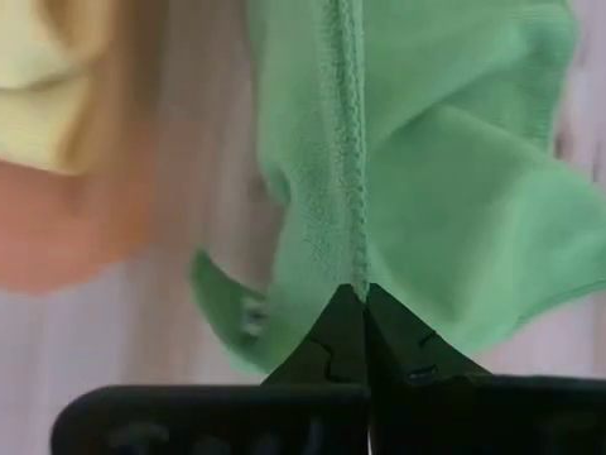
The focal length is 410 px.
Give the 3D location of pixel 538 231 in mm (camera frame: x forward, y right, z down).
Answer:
(195, 114, 2)

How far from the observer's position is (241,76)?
213 mm

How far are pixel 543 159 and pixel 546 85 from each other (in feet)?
0.138

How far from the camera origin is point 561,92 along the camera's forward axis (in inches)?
8.15

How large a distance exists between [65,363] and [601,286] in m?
0.284

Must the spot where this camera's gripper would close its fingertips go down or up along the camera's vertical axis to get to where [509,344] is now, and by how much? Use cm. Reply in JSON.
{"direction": "down", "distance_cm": 4.2}

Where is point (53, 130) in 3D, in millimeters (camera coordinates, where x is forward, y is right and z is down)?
(182, -110, -42)

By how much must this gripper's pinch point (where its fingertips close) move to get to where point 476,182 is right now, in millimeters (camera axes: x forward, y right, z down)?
(84, 70, -40)

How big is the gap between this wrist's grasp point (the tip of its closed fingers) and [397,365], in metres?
0.043

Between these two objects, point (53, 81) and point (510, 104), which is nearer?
point (53, 81)

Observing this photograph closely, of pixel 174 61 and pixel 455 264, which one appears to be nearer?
pixel 455 264

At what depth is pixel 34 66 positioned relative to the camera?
0.170 metres

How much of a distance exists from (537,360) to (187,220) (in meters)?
0.198

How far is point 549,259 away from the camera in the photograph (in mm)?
199

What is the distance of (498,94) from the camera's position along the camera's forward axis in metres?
0.204

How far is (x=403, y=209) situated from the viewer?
0.196 m

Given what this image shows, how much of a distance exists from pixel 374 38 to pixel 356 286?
0.481 feet

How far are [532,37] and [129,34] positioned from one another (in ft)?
0.657

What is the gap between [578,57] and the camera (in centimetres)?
20.9

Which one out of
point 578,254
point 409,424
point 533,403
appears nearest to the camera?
point 533,403

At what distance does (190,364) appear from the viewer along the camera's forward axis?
216mm

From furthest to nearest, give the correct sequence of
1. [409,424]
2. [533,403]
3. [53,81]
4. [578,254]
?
1. [578,254]
2. [53,81]
3. [409,424]
4. [533,403]

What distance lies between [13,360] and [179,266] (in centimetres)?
10.3

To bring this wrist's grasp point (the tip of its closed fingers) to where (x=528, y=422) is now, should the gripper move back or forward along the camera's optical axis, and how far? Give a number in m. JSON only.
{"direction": "back", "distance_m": 0.074}

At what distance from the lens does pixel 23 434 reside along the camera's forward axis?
0.218m

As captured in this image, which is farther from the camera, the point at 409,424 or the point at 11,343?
the point at 11,343

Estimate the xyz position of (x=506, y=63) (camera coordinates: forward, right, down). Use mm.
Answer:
(201, 101, -81)
